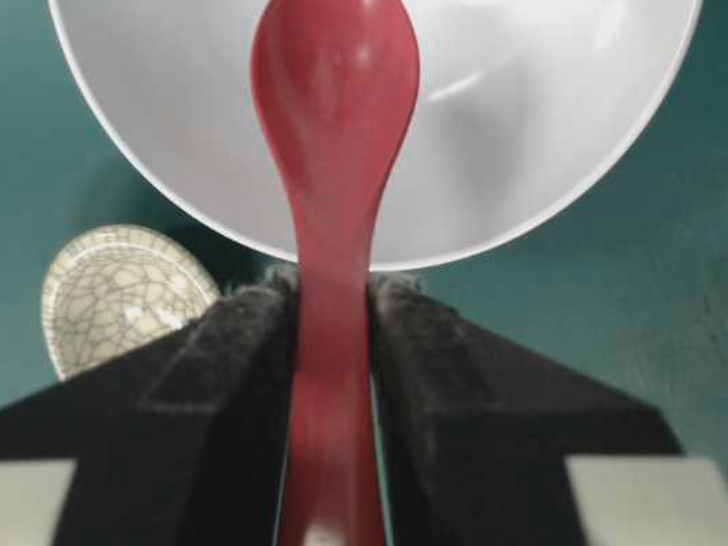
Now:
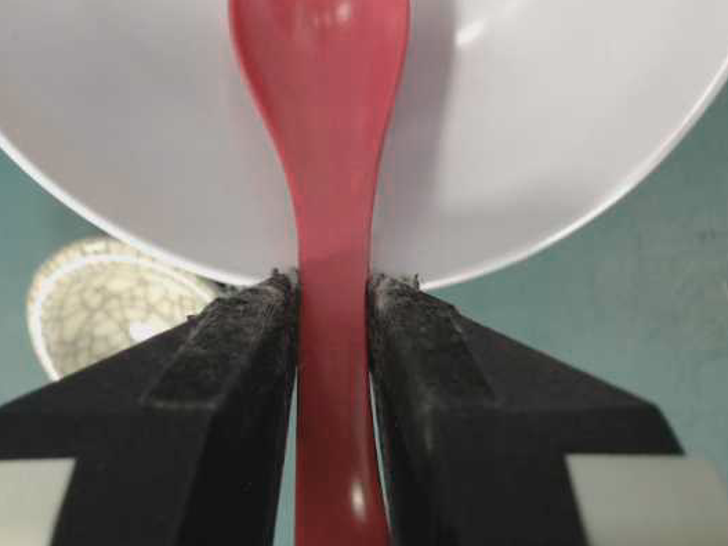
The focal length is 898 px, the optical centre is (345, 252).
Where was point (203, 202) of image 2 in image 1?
[232, 186]
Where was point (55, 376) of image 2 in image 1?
[53, 352]
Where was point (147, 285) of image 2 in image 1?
[148, 283]
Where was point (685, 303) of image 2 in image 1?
[599, 353]
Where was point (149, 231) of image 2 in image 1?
[189, 198]
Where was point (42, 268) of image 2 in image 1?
[67, 247]
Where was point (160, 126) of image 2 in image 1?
[206, 124]
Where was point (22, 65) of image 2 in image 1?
[115, 53]
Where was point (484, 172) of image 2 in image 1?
[456, 191]
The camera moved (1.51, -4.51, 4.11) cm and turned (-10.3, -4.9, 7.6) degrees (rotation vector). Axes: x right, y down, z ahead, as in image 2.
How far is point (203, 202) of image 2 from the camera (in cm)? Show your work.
In image 1: (232, 186)
Lens distortion: small
With the camera's turn undone = (232, 186) rotated by (10.3, 4.9, -7.6) degrees = (288, 32)
Disparity in y = 32 − 202 = -170 px
Pixels from centre = 32 − 252 = -220 px
Depth = (focal length × move down − pixels from centre × move ahead) / disparity = (898 × (-4.51) − (-220) × 4.11) / (-170) = (-4049.98 − (-904.2)) / (-170) = -3145.78 / (-170) = 18.5 cm
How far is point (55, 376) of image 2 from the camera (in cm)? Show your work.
In image 1: (53, 352)
Lens distortion: small
With the camera's turn undone = (53, 352) rotated by (10.3, 4.9, -7.6) degrees = (142, 222)
Disparity in y = 222 − 376 = -154 px
Pixels from centre = 222 − 252 = -30 px
Depth = (focal length × move down − pixels from centre × move ahead) / disparity = (898 × (-4.51) − (-30) × 4.11) / (-154) = (-4049.98 − (-123.3)) / (-154) = -3926.68 / (-154) = 25.5 cm
